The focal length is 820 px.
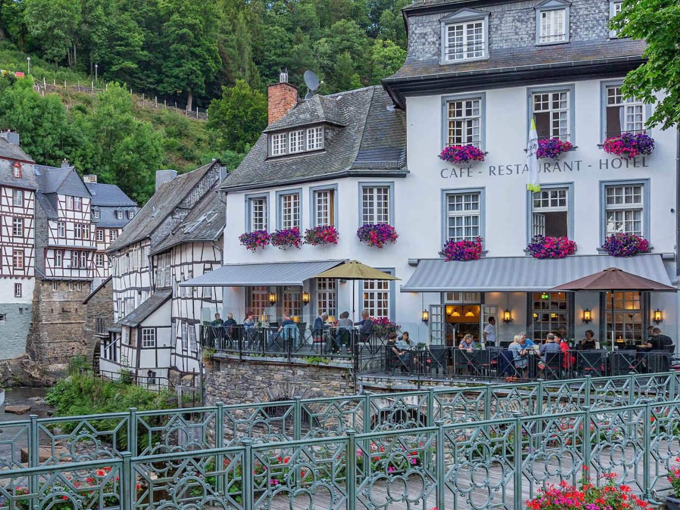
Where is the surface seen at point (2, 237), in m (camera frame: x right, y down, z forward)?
(-22.11, -1.11, 51.69)

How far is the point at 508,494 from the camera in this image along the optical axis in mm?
10413

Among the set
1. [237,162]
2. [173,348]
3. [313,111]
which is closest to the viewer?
[313,111]

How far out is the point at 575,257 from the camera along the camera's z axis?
78.4 ft

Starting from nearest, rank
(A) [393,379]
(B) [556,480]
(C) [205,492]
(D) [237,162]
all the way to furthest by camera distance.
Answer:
1. (C) [205,492]
2. (B) [556,480]
3. (A) [393,379]
4. (D) [237,162]

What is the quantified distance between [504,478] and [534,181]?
15741 millimetres

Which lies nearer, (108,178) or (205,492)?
(205,492)

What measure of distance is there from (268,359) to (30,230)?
35.0 metres

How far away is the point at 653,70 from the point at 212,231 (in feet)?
61.9

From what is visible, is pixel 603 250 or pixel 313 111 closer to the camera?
pixel 603 250

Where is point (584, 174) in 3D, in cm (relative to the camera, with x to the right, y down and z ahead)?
(683, -230, 2411)

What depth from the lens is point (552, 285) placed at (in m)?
22.4

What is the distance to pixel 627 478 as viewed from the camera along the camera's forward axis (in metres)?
10.6

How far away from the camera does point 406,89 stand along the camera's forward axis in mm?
25340

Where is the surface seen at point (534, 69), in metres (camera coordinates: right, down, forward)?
(5.47, -5.29, 23.98)

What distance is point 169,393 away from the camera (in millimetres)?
31821

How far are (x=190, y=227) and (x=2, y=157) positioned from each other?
77.4 feet

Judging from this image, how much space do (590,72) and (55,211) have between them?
41.8 meters

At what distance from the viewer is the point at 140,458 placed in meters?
6.09

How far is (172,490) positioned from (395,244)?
19.0 meters

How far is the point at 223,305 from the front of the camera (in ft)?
98.4

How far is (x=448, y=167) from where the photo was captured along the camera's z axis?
25.3m

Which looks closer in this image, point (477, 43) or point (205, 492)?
point (205, 492)
